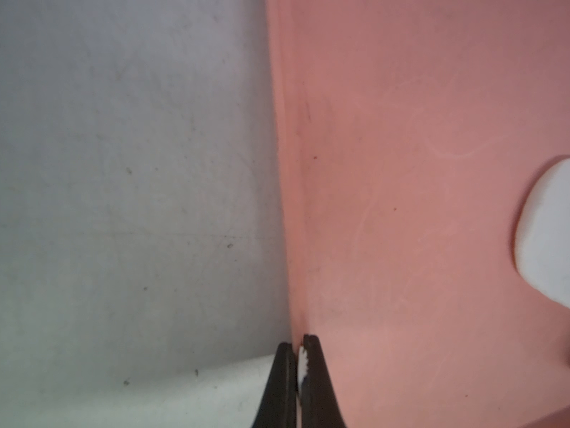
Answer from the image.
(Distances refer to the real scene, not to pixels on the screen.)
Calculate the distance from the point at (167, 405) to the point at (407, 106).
Around 14 centimeters, point to point.
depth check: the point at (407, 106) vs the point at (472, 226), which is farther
The point at (472, 226).
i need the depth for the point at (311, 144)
About 8 centimeters from the camera.
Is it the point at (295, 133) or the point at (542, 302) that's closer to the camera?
I'd say the point at (295, 133).
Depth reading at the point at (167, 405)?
Its depth is about 9 centimeters.
